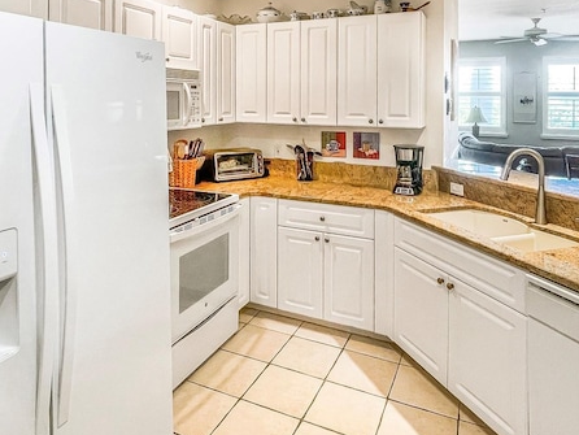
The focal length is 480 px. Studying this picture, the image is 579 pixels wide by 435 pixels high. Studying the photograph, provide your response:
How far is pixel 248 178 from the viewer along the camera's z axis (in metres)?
3.87

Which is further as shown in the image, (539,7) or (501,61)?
(501,61)

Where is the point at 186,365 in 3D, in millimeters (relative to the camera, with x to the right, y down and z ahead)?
(-558, 793, 2597)

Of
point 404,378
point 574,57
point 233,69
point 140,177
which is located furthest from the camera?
point 574,57

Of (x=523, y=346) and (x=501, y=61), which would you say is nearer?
(x=523, y=346)

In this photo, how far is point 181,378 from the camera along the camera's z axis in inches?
101

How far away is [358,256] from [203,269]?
39.5 inches

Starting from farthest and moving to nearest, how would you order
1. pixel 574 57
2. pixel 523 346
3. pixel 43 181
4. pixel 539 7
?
pixel 574 57
pixel 539 7
pixel 523 346
pixel 43 181

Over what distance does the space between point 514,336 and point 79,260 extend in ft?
5.48

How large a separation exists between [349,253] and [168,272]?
157 cm

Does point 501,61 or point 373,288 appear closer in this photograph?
point 373,288

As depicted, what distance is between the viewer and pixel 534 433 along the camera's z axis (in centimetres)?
193

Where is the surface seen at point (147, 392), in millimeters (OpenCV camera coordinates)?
(-510, 624, 1724)

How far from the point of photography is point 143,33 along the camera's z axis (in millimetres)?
2782

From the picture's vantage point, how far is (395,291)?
2.94m

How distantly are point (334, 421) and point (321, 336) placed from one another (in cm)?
89

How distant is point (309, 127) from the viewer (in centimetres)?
389

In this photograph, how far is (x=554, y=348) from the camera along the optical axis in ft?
5.91

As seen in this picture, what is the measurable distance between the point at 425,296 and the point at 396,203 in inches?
25.4

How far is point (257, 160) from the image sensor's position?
12.8 feet

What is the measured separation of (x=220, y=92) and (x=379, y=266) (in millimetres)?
1775

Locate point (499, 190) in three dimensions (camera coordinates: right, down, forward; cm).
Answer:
(124, -17, 289)

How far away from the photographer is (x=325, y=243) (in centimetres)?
318
